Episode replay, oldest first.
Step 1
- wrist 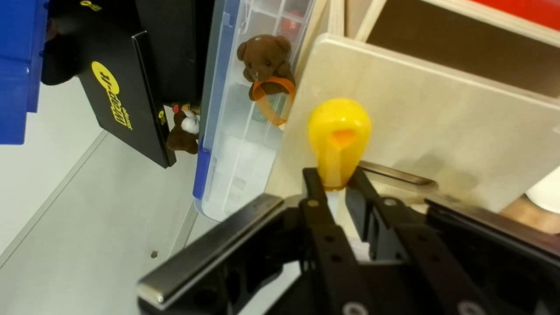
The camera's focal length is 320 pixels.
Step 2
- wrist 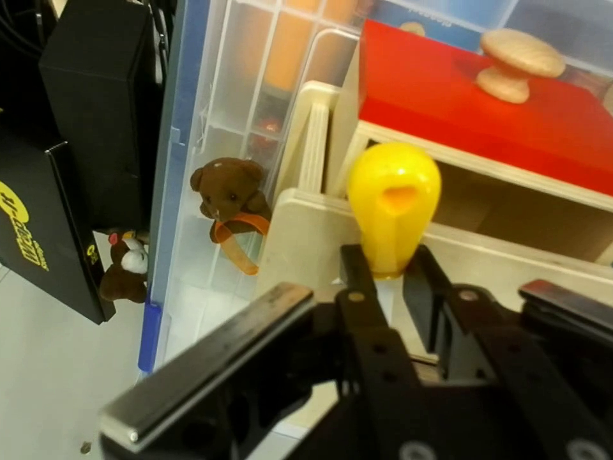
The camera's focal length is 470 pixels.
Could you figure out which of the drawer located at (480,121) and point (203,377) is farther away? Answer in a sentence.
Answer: That's the drawer located at (480,121).
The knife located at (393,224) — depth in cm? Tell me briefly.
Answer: Roughly 14.5 cm from the viewpoint.
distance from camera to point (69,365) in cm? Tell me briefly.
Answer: 104.4 cm.
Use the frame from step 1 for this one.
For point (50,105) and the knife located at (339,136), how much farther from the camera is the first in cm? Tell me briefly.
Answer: Around 74.9 cm deeper.
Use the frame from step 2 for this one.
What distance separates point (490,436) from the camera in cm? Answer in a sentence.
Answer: It's 8.3 cm away.
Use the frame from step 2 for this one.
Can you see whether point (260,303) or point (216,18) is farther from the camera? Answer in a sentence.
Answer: The farther one is point (216,18).
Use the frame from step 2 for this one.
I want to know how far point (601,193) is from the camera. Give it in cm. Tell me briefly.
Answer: 16.1 cm.
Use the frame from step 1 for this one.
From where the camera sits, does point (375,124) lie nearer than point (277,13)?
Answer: Yes
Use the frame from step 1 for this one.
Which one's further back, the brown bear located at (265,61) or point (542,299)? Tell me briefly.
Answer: Looks like the brown bear located at (265,61).
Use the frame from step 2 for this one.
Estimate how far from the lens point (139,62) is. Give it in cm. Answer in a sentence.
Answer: I'd say 33.2 cm.
